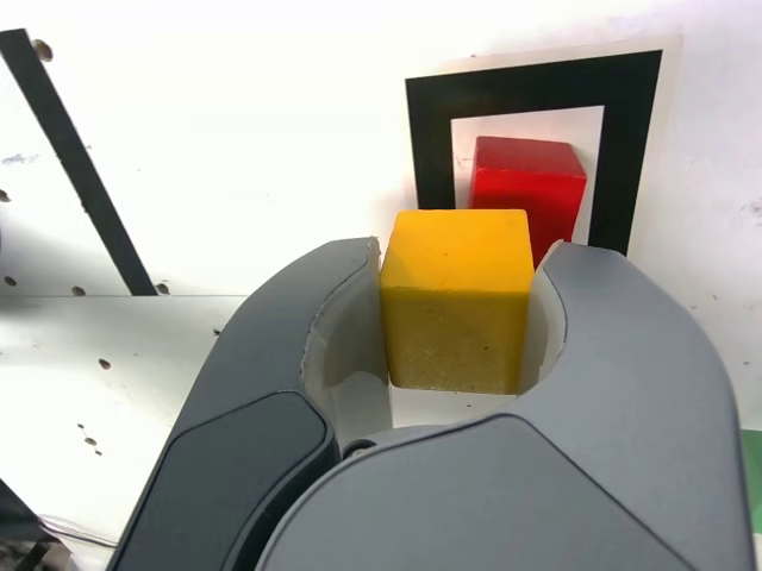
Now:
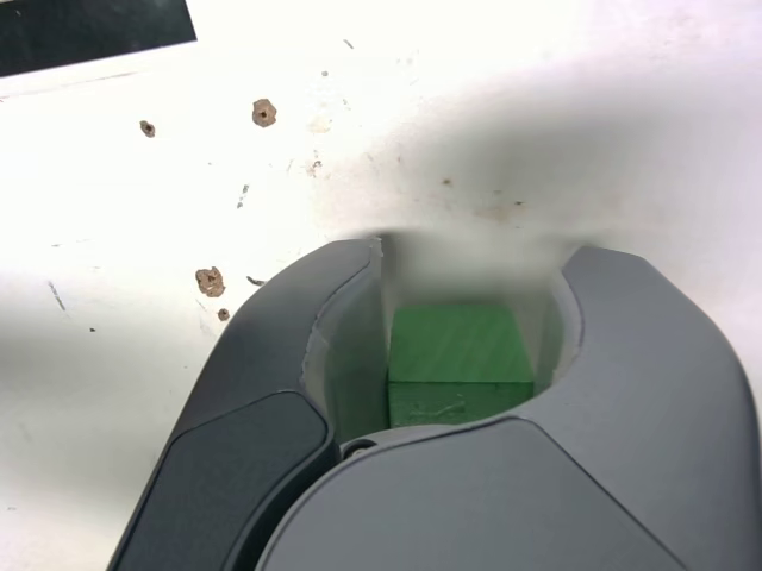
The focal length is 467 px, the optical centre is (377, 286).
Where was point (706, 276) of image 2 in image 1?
out of view
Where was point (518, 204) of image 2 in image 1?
out of view
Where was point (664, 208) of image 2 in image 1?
out of view
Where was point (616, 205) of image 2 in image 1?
out of view
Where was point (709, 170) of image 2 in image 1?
out of view
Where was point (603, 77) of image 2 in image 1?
out of view
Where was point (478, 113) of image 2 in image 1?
out of view
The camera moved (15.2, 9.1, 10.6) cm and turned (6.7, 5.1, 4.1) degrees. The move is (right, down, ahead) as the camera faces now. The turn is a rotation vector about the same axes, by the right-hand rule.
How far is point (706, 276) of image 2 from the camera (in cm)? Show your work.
Same point in image 1: out of view, so can't triangulate
Estimated depth ~ 15.6 cm
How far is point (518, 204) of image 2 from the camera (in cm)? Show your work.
Same point in image 1: out of view, so can't triangulate
Estimated depth ~ 15.0 cm
